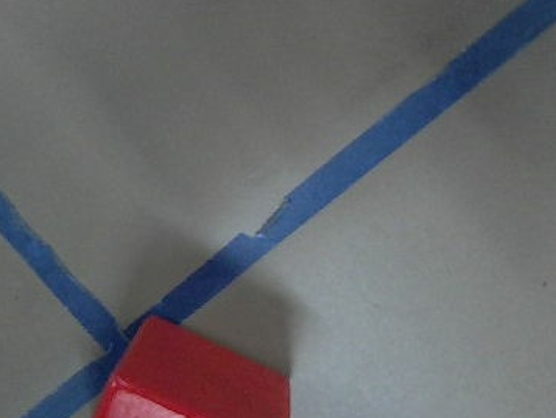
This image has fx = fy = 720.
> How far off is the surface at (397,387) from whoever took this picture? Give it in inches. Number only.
8.8
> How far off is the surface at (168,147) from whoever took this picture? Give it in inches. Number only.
8.4
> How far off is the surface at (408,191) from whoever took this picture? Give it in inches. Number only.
8.4
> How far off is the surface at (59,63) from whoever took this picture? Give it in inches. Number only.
8.3
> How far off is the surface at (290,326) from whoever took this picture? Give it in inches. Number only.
8.8
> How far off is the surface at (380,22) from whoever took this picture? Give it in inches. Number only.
8.1
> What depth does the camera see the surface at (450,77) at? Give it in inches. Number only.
8.2
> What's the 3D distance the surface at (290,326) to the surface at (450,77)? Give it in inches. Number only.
3.4
